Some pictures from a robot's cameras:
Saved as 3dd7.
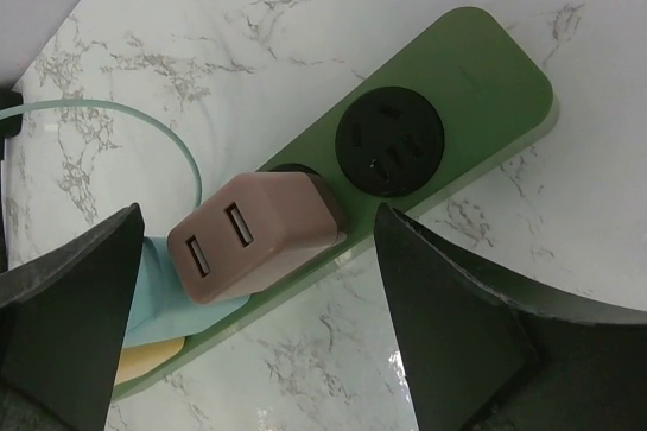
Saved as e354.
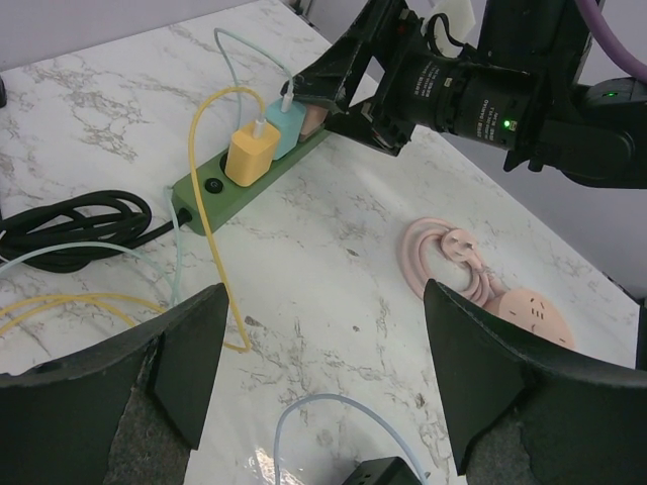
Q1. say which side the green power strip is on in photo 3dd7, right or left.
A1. right

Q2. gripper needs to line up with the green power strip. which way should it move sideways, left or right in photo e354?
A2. left

